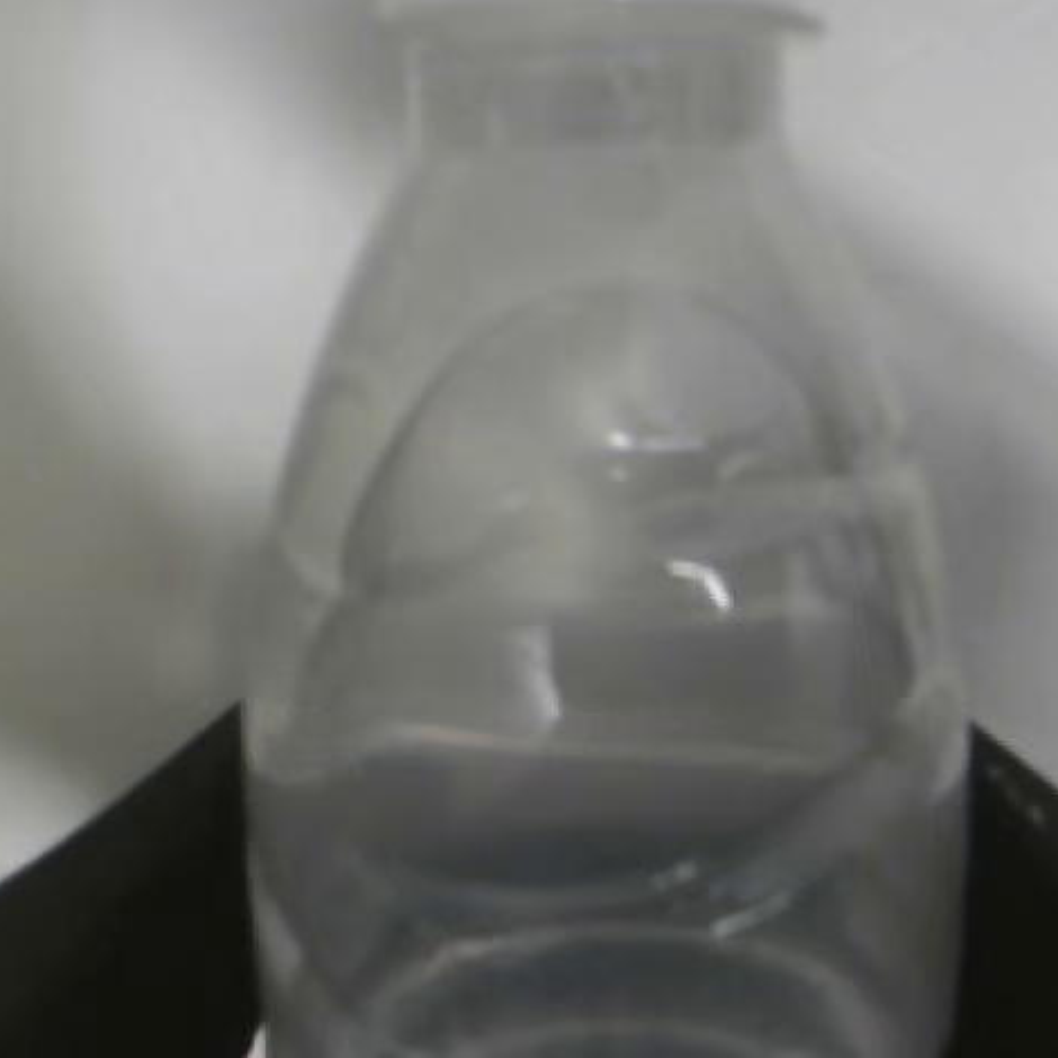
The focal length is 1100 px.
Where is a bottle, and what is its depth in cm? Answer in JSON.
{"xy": [687, 608], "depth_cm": 12.9}
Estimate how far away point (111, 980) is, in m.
0.075
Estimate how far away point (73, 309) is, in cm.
11.8
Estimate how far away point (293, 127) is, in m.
0.114
